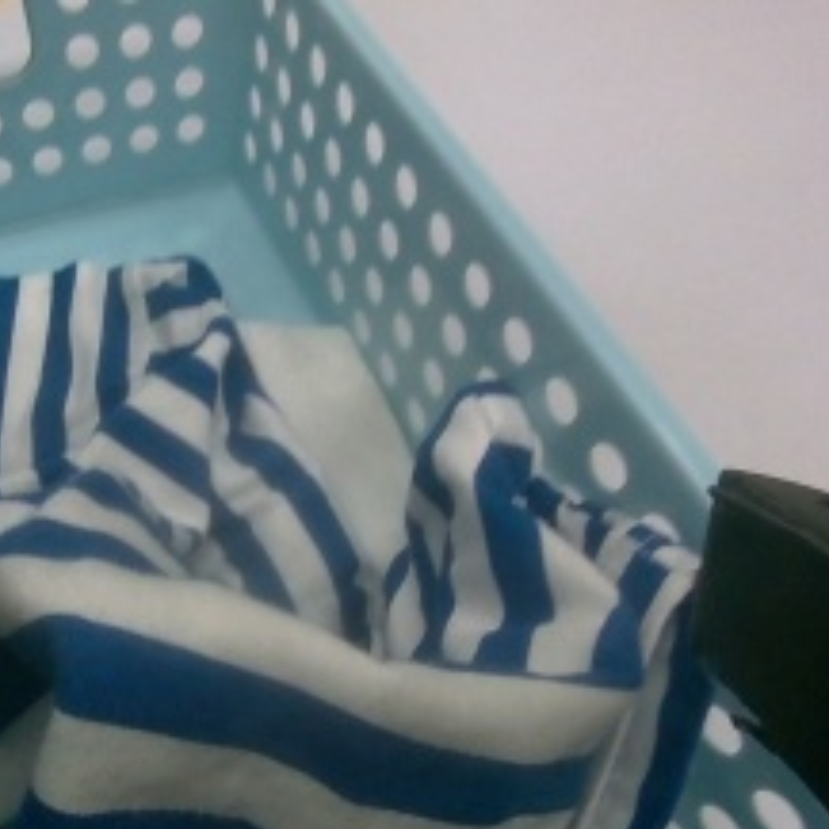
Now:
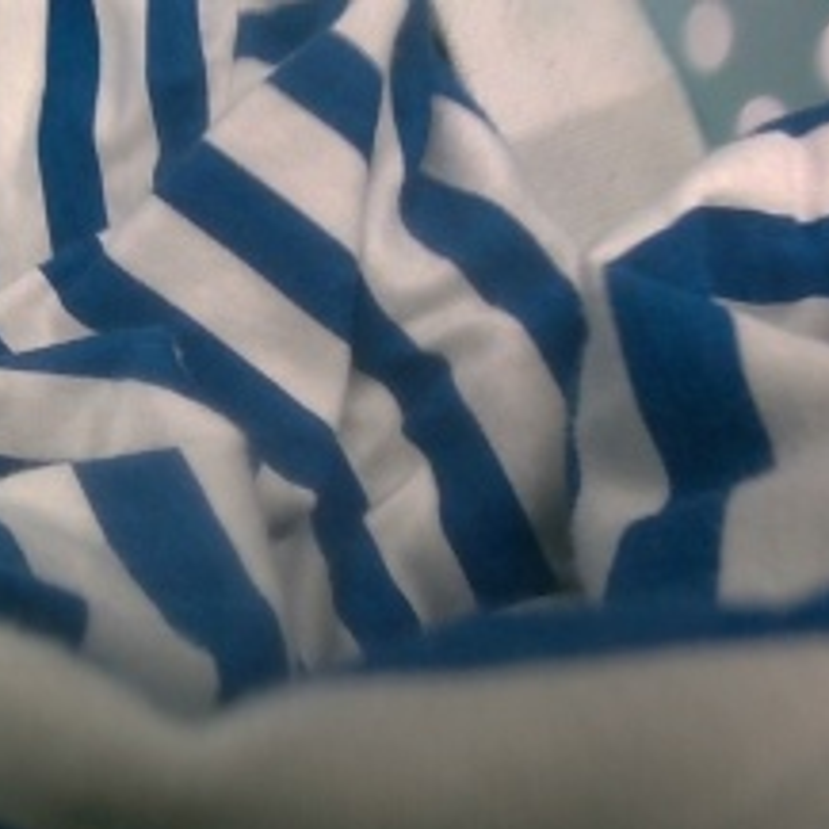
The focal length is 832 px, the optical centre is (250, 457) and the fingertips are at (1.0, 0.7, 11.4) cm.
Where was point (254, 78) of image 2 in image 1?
[150, 382]
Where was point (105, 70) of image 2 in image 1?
[74, 378]
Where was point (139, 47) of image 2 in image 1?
[93, 367]
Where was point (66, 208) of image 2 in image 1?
[40, 449]
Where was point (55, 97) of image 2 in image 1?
[44, 393]
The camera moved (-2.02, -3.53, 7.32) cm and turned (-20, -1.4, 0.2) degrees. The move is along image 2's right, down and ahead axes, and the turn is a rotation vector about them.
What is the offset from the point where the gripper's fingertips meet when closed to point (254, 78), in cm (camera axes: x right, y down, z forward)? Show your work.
Same point in image 1: (150, 382)
Lens distortion: small
With the camera's turn undone = (150, 382) rotated by (20, 1.4, -0.2) degrees = (161, 67)
Shift in x = 161 - 254 = -93 px
Pixels from centre = 161 - 250 = -89 px
Depth = (focal length · move right - pixels from centre · move ahead) / shift = (832 · (-2.02) - (-89) · 7.32) / (-93) = (-1680.64 - (-651.48)) / (-93) = -1029.16 / (-93) = 11.1 cm
Right of the camera = (x - centre x) · depth / focal length = (254 - 250) · 11.1 / 832 = 0.1 cm
Down from the camera = (y - centre y) · depth / focal length = (78 - 457) · 11.1 / 832 = -5.1 cm
Offset = (right, down, depth) - fingertips = (0.1, -5.1, 11.1) - (1.0, 0.7, 11.4) = (-0.9, -5.8, -0.3) cm
Between the fingers? no
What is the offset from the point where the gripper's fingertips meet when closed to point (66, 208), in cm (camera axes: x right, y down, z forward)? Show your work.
Same point in image 1: (40, 449)
Lens distortion: small
With the camera's turn undone = (40, 449) rotated by (20, 1.4, -0.2) degrees = (48, 147)
Shift in y = 147 - 208 = -61 px
Pixels from centre = 147 - 457 = -310 px
Depth = (focal length · move down - pixels from centre · move ahead) / shift = (832 · (-3.53) - (-310) · 7.32) / (-61) = (-2936.96 - (-2269.2)) / (-61) = -667.76 / (-61) = 10.9 cm
Right of the camera = (x - centre x) · depth / focal length = (66 - 250) · 10.9 / 832 = -2.4 cm
Down from the camera = (y - centre y) · depth / focal length = (208 - 457) · 10.9 / 832 = -3.3 cm
Offset = (right, down, depth) - fingertips = (-2.4, -3.3, 10.9) - (1.0, 0.7, 11.4) = (-3.4, -4.0, -0.5) cm
Between the fingers? no
